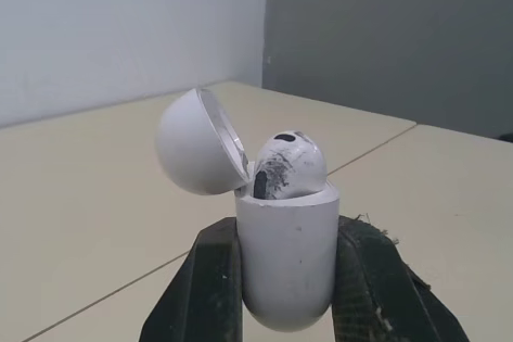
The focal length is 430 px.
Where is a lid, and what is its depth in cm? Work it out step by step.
Pixel: (202, 157)
Opposite edges: (174, 102), (221, 193)
Size in the image = √((221 − 174)² + (193 − 102)²) = 102 px
True size ≈ 1.9 cm
Depth = focal length × true size ÷ size in the image = 430 × 1.9 ÷ 102 = 8.0 cm
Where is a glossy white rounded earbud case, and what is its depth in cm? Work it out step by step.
Pixel: (286, 211)
Opposite edges: (199, 89), (329, 305)
Size in the image = √((329 − 199)² + (305 − 89)²) = 252 px
True size ≈ 4.7 cm
Depth = focal length × true size ÷ size in the image = 430 × 4.7 ÷ 252 = 8.0 cm
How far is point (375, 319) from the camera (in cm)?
6.2
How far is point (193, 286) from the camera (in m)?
0.068
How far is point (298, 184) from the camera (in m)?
0.076
